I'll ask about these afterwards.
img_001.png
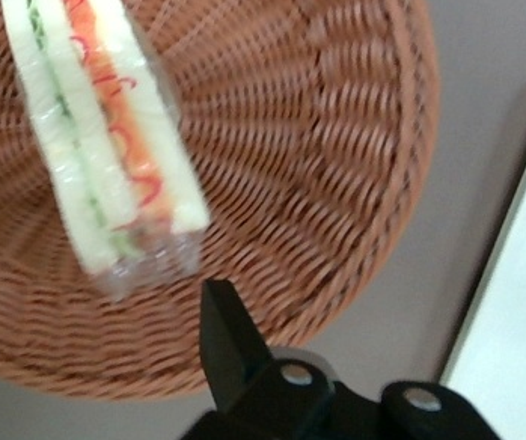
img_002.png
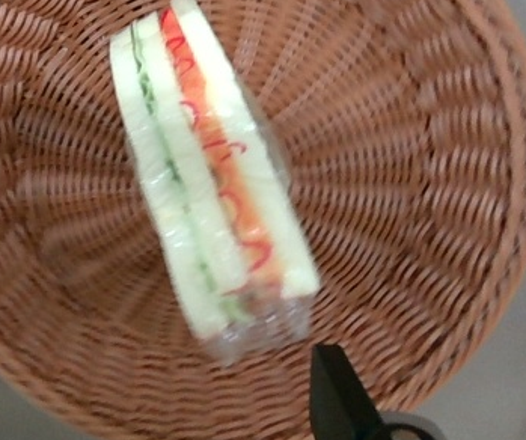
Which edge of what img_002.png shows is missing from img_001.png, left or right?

Left

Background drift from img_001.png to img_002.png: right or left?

Right

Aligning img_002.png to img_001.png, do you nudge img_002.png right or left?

Left

